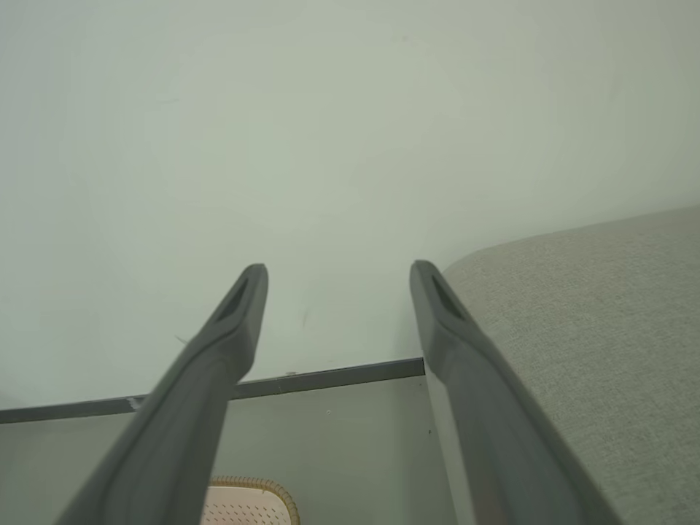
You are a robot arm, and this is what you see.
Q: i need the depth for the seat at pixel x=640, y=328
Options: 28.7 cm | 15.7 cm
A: 28.7 cm
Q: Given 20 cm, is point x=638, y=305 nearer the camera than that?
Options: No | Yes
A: No
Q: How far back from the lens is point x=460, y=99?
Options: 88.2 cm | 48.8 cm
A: 48.8 cm
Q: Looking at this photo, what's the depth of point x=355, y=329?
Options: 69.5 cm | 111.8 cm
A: 69.5 cm
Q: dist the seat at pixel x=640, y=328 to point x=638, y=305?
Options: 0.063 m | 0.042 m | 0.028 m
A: 0.028 m
